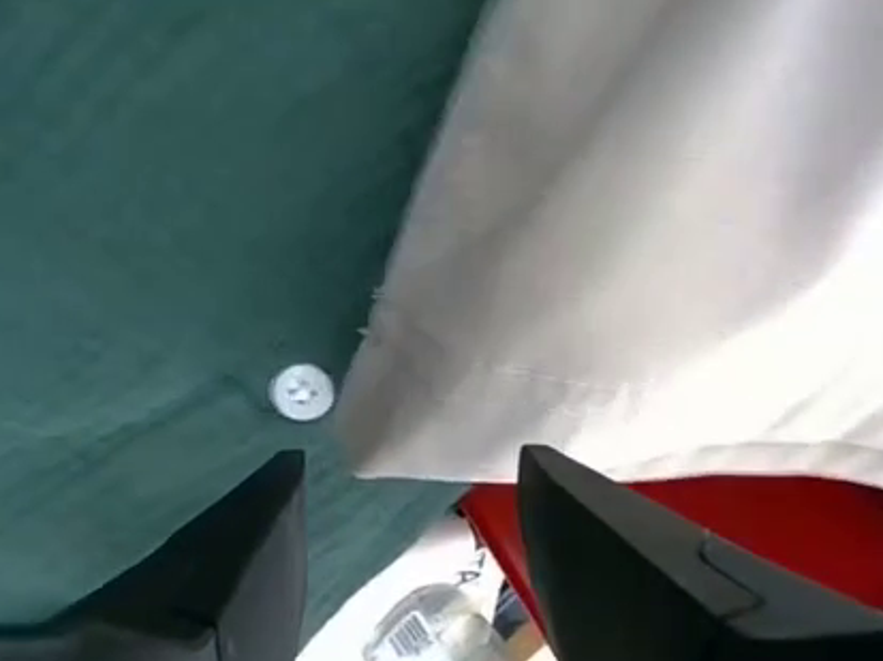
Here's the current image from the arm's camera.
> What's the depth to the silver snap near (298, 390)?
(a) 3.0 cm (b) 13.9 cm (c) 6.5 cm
b
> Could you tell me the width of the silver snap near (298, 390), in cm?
1.4 cm
